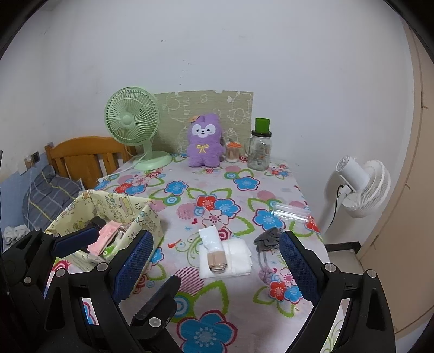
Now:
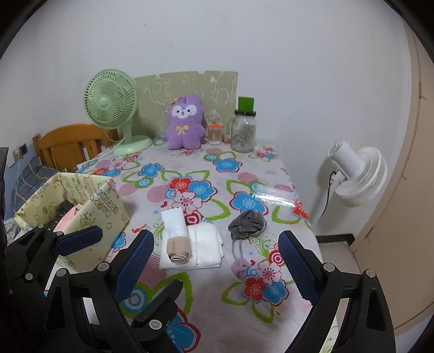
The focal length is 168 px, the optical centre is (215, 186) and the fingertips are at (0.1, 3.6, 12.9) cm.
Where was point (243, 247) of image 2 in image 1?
[267, 257]
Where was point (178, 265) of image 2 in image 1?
[216, 274]
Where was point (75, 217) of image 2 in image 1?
[122, 237]
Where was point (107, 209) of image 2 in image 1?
[149, 228]
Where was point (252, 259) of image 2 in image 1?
[275, 267]
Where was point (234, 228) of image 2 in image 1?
[260, 242]
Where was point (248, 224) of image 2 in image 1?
[272, 239]
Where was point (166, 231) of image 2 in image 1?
[203, 246]
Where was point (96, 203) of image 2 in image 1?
[141, 224]
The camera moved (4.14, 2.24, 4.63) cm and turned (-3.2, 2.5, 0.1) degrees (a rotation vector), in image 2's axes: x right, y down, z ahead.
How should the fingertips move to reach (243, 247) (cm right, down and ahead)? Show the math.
Same point in image 1: (267, 257)
Lens distortion: too large to triangulate
Estimated depth ≈ 25.0 cm
Right of the camera ≈ 4.4 cm
Down from the camera ≈ 9.7 cm
From the fingertips = (right, down, depth) - fingertips = (4.4, 9.7, 25.0) - (0.1, 3.6, 12.9) = (4.3, 6.1, 12.1) cm
Would closing now pinch that exact spot? no
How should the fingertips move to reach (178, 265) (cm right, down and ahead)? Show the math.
Same point in image 1: (216, 274)
Lens distortion: too large to triangulate
Estimated depth ≈ 20.7 cm
Right of the camera ≈ -5.0 cm
Down from the camera ≈ 10.8 cm
From the fingertips = (right, down, depth) - fingertips = (-5.0, 10.8, 20.7) - (0.1, 3.6, 12.9) = (-5.1, 7.2, 7.8) cm
Would closing now pinch that exact spot? no
